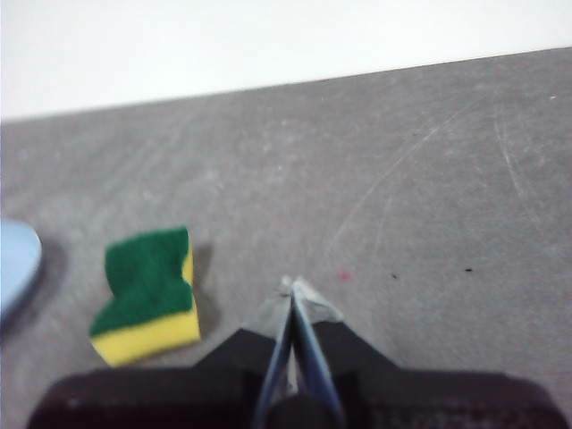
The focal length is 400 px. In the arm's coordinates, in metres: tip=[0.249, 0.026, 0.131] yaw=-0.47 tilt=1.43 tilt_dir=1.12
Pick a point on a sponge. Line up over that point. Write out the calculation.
Sponge: pixel (149, 317)
Going straight down, the gripper lands: below the picture
Gap right in the picture ≈ -0.103 m
Gap up in the picture ≈ 0.089 m
Picture right, in the arm's axes = (cos(yaw), sin(yaw)) = (cos(-0.47), sin(-0.47)) = (0.892, -0.453)
Picture up, in the arm's axes = (-sin(yaw), cos(yaw)) = (0.453, 0.892)
Move = gap right × picture right + gap up × picture up = -0.103 × (0.892, -0.453) + 0.089 × (0.453, 0.892) = (-0.052, 0.126) m
New position = tip + move = (0.249, 0.026) + (-0.052, 0.126) = (0.197, 0.152) m
Length of the move = √((-0.052)² + 0.126²) = 0.136 m
Lined up before the move (within 0.02 m)? 0.136 ≥ 0.02, so no
